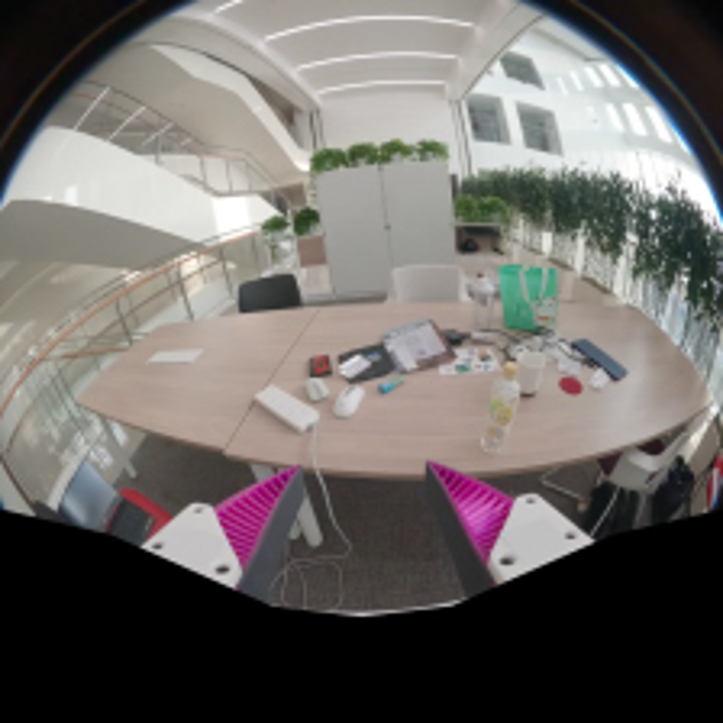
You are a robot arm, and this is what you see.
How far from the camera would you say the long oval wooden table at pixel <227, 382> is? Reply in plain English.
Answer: The estimated depth of the long oval wooden table at pixel <227, 382> from the camera is 0.965 m.
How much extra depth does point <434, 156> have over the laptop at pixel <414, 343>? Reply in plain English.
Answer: Relative to the camera, point <434, 156> is deeper than the laptop at pixel <414, 343> by 1.616 m.
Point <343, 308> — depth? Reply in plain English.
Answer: From where the picture was taken, point <343, 308> is about 1.451 m away.
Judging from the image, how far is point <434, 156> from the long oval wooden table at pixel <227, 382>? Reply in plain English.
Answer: The distance separating point <434, 156> and the long oval wooden table at pixel <227, 382> is roughly 3.280 m.
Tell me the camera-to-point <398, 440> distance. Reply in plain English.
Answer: Point <398, 440> lies at roughly 0.660 m from the camera.
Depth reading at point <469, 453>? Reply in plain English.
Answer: The distance from the camera to point <469, 453> is 0.586 m.
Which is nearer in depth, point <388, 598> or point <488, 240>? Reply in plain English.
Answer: When point <388, 598> and point <488, 240> are compared by distance to the camera, the closer is point <388, 598>.
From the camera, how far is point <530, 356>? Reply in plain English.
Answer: The range from the camera to point <530, 356> is 0.709 m.
